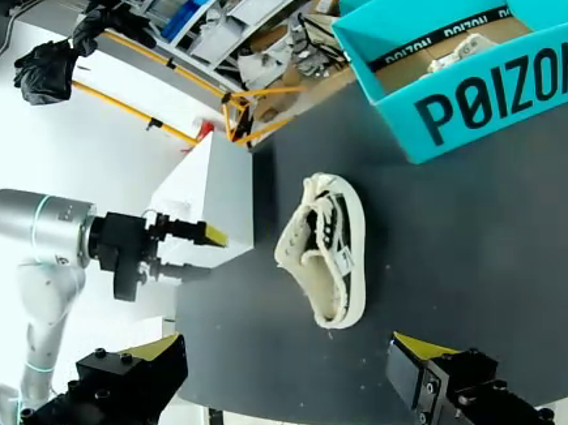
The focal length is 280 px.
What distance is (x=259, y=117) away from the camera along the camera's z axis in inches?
88.67

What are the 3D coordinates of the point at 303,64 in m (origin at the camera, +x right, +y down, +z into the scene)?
(0.129, -1.033, 1.718)

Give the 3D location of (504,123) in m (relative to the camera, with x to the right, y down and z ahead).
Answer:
(0.328, -0.147, 0.301)

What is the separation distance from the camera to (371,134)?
0.494 meters

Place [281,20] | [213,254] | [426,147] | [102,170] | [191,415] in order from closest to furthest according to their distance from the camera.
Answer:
[426,147], [213,254], [191,415], [102,170], [281,20]

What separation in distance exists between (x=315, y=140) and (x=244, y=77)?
2.222m

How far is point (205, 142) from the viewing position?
69.6cm

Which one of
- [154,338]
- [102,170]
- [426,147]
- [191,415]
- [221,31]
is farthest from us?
[221,31]

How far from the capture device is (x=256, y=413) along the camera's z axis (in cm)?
44.2

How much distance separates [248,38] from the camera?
2255 mm

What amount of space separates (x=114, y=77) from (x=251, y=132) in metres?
1.303

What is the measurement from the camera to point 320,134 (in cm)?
59.6

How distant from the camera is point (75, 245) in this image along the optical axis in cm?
27.7

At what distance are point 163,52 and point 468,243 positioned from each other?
2.492 metres

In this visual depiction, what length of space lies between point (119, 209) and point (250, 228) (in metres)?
1.440

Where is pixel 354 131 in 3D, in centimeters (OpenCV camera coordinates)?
(14.0, -16.7, 52.8)

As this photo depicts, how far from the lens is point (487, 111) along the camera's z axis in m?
0.290

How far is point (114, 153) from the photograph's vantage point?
5.656 feet

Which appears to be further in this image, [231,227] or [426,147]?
[231,227]

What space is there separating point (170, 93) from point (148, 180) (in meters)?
0.764

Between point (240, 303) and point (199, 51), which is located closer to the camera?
point (240, 303)

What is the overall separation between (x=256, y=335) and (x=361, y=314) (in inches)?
9.73

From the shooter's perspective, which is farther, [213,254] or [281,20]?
[281,20]
